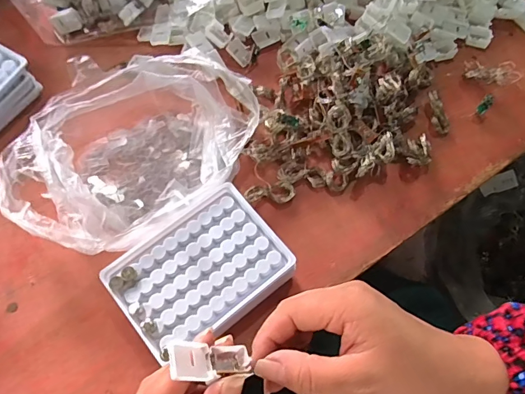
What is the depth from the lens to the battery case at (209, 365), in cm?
22.5
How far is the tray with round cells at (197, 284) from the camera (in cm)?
34.8
